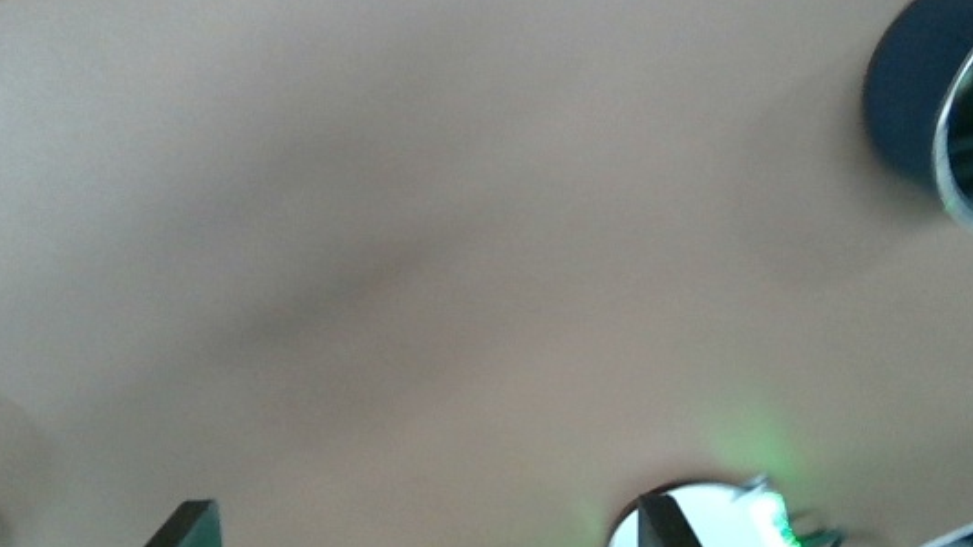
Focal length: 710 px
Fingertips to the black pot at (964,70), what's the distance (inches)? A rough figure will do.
15 inches
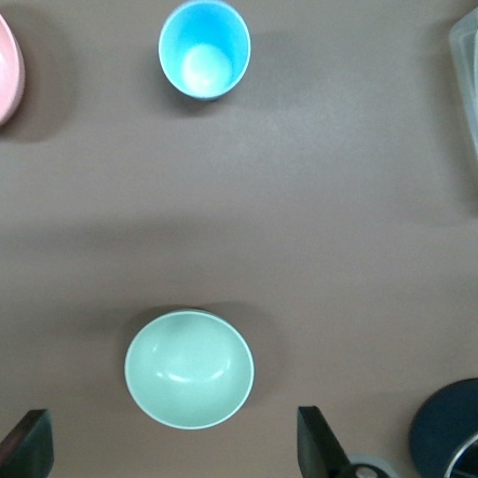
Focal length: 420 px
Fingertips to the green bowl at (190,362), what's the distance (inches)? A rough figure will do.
13 inches
